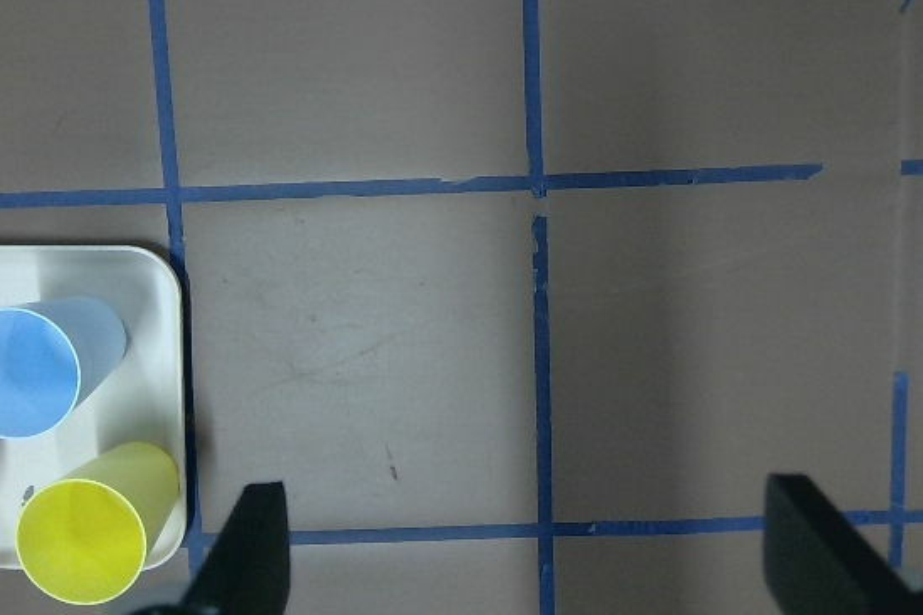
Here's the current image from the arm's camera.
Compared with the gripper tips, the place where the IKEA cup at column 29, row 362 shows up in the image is higher.
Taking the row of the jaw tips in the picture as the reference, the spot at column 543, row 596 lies below it.
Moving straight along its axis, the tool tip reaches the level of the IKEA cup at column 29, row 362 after 31.8 cm.
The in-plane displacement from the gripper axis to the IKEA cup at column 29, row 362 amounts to 28.5 cm to the left and 7.1 cm down.
